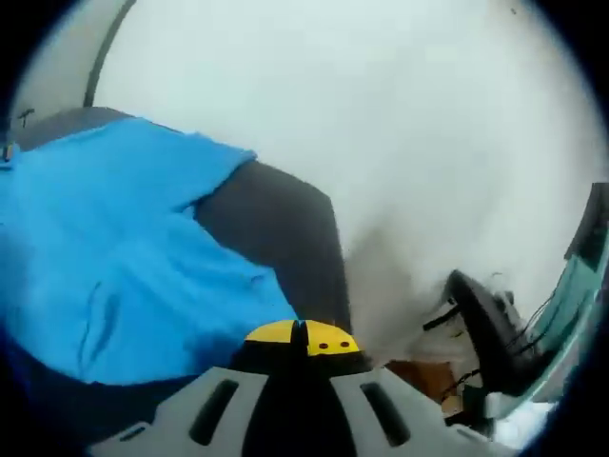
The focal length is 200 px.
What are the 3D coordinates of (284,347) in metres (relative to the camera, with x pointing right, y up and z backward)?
(-0.008, -0.052, -0.076)

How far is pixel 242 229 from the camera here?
260 mm

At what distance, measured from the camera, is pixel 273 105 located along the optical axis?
49.3cm

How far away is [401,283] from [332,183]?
0.531m

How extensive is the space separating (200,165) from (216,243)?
0.690 ft

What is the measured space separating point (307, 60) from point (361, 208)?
486mm

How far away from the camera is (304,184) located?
0.572m

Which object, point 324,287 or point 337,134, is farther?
point 337,134

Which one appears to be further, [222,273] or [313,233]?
[313,233]

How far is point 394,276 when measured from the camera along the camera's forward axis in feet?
2.483

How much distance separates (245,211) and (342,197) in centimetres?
38.7

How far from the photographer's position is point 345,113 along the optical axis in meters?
0.491

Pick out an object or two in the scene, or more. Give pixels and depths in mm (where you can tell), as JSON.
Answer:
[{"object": "blue cloth", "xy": [124, 248]}, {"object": "table", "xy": [285, 228], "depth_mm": 315}]

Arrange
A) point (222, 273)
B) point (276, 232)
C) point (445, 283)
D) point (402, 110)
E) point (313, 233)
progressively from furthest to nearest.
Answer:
1. point (445, 283)
2. point (402, 110)
3. point (313, 233)
4. point (276, 232)
5. point (222, 273)

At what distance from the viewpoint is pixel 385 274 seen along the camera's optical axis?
75.3 centimetres

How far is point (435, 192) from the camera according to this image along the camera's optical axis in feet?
1.874

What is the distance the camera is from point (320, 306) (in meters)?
0.211

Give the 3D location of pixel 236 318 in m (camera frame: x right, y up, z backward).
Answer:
(-0.057, -0.077, -0.151)
